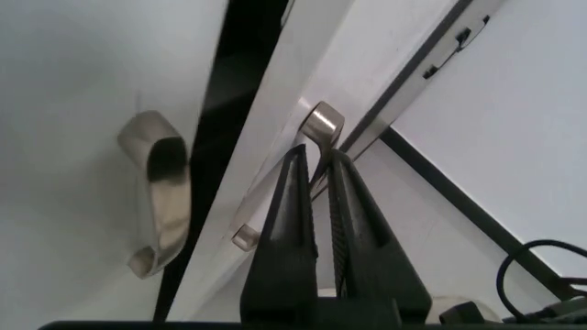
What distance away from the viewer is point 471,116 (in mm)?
1056

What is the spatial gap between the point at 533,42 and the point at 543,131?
28.8 centimetres

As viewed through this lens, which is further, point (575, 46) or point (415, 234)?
point (415, 234)

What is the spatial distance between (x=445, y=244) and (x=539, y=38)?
753 mm

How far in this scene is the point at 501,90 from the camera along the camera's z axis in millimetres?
972

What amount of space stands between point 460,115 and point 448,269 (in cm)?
57.2

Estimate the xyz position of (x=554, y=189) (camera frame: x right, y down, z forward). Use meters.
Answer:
(0.917, 0.077, 1.016)

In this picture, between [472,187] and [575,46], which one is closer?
[575,46]

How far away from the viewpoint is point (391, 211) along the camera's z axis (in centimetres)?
114.0

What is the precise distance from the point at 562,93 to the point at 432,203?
1.840 feet

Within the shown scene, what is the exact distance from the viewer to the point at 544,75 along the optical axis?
2.925 feet

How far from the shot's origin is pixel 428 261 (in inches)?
43.04

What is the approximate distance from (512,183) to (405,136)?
418mm

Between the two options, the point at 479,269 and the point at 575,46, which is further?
the point at 479,269

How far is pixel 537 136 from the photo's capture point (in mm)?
974

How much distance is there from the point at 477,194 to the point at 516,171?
165 millimetres

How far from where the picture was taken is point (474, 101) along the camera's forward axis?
3.378 ft

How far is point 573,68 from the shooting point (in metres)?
0.850

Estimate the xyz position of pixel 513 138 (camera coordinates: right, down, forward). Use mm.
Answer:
(770, -98, 1015)

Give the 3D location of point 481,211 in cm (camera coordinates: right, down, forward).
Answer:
(76.8, 17.7, 118.0)

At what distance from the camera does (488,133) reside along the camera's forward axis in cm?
105.1
